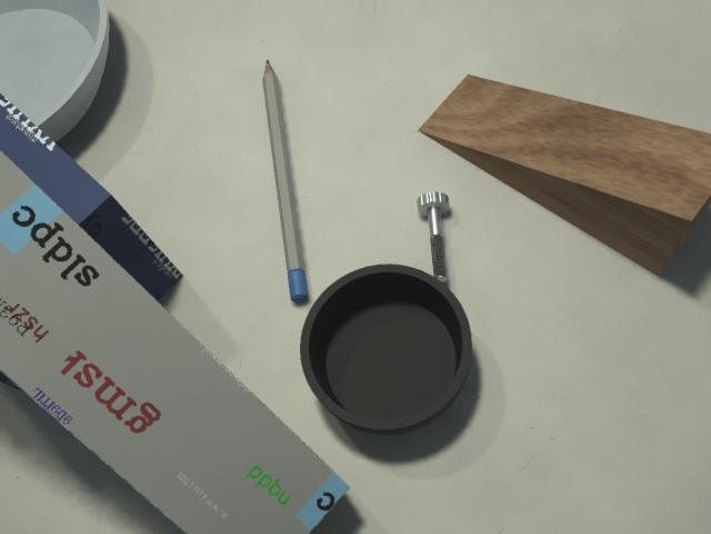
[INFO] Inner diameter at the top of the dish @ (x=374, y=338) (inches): 2.4 in
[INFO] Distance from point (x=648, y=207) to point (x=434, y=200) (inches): 3.5 in
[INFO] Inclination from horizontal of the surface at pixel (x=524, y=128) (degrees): 21 degrees
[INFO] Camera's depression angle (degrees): 65 degrees
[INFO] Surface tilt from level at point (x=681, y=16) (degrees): 0 degrees
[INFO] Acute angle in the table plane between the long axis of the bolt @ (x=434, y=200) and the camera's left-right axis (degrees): 87 degrees
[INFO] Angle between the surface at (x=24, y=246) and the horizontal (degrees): 35 degrees
